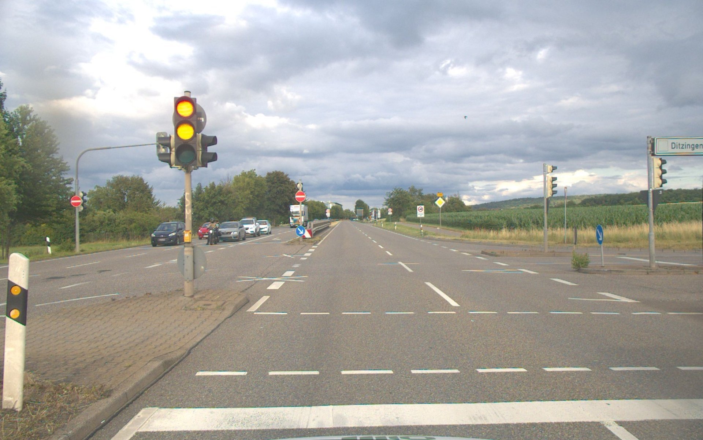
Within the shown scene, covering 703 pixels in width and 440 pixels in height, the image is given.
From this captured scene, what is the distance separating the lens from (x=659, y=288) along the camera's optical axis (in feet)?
45.2

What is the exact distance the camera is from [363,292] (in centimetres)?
1254

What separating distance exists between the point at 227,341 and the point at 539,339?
13.0 ft

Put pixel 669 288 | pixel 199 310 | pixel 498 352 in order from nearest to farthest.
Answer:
pixel 498 352, pixel 199 310, pixel 669 288

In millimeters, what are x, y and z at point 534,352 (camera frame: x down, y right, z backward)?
(1494, 2053, -6843)

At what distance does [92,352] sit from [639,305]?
919 centimetres

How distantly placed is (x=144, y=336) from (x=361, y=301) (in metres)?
4.40

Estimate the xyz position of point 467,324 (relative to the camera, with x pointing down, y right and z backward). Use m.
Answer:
(1.51, 1.61, -8.63)

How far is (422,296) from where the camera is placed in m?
11.7

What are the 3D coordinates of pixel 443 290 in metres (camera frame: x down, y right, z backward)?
(1.52, 1.85, -12.65)

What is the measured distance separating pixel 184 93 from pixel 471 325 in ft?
20.1

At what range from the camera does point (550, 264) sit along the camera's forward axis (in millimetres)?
20320

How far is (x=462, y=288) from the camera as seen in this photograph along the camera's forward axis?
13.4 meters

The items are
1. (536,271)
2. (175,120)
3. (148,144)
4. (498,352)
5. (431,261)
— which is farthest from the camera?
(148,144)

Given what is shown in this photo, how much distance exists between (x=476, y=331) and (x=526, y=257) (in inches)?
676

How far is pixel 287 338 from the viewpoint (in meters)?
7.65

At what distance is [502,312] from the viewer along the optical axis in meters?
9.86

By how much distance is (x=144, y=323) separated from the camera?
332 inches

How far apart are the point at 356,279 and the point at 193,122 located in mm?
6473

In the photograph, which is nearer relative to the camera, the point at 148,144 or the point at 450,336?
the point at 450,336

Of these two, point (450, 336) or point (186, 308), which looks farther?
point (186, 308)

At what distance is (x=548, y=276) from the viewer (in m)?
16.3

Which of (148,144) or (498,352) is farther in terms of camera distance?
(148,144)
